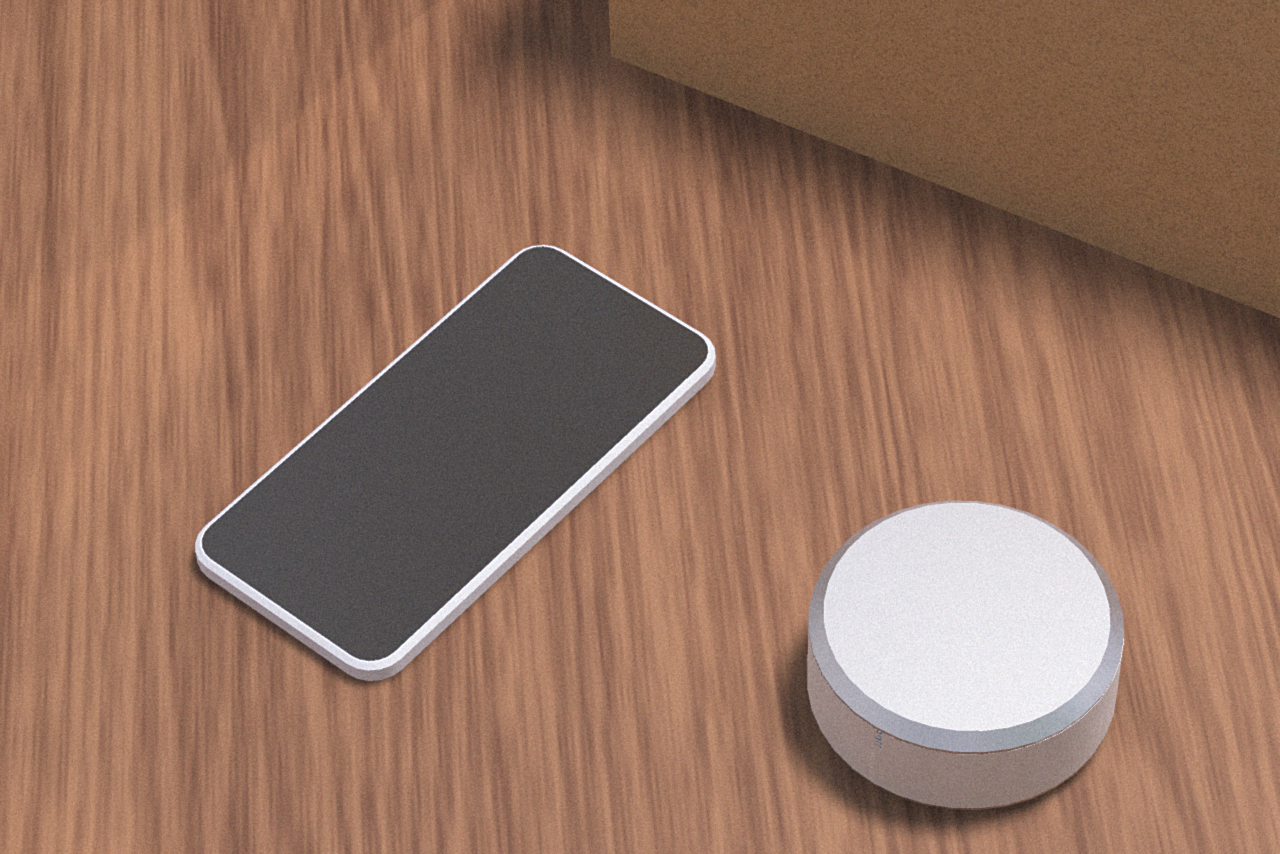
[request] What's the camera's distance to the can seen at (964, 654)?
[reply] 95.8 centimeters
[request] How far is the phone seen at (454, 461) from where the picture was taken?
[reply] 104.0 centimeters
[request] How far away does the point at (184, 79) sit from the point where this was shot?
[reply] 115.6 centimeters
